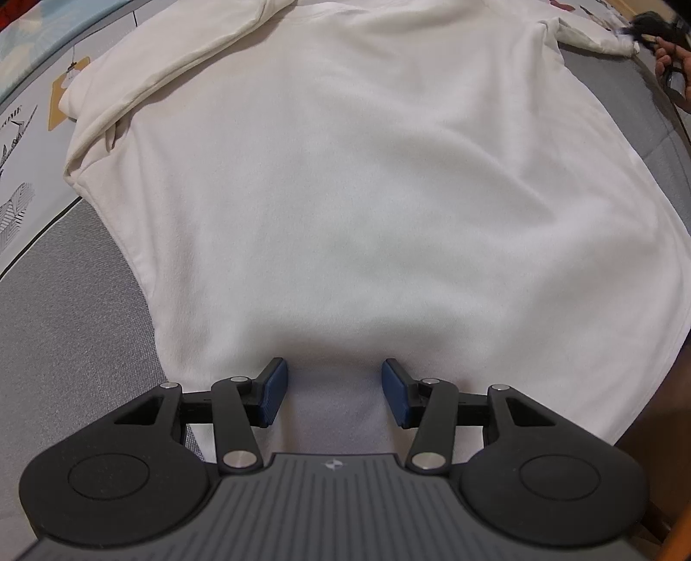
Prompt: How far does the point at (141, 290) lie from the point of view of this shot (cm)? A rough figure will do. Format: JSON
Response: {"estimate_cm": 16}

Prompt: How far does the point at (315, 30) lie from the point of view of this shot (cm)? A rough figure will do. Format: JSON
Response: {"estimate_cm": 21}

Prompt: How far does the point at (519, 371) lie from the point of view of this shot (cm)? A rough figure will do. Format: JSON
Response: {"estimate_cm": 15}

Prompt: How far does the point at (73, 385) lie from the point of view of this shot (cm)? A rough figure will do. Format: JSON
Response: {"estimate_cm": 16}

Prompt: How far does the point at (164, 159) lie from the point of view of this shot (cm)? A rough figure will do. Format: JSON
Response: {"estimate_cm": 18}

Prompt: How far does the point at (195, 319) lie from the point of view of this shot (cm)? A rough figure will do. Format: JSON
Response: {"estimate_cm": 16}

